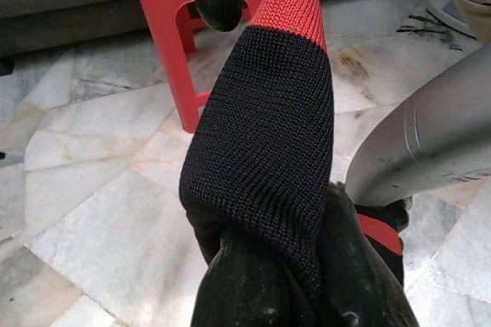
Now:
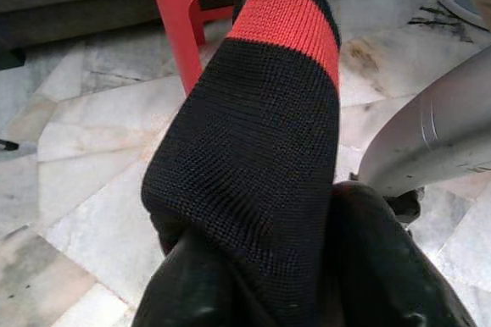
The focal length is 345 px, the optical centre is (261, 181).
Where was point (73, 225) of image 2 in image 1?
[59, 236]
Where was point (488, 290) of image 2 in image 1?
[480, 298]
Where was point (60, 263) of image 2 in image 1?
[45, 274]
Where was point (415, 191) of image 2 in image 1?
[402, 201]
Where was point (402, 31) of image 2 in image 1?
[391, 39]
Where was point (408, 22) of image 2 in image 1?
[397, 30]
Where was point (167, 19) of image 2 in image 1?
[154, 27]
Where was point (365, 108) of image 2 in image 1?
[356, 116]
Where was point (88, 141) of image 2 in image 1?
[76, 149]
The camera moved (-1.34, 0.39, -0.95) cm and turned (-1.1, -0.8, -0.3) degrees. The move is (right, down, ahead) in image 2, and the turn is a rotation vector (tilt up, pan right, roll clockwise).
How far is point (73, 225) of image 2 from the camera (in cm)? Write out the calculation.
In image 1: (59, 236)
Lens distortion: small
With the camera's turn undone = (59, 236) rotated by (1.1, 0.8, 0.3) degrees = (66, 228)
Parallax in x = 66 - 73 = -7 px, too small to triangulate
Depth ~ 88.8 cm
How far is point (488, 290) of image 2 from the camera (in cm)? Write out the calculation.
In image 1: (480, 298)
Lens distortion: small
With the camera's turn undone = (480, 298) rotated by (1.1, 0.8, 0.3) degrees = (485, 293)
Parallax in x = 485 - 488 = -3 px, too small to triangulate
Depth ~ 69.6 cm
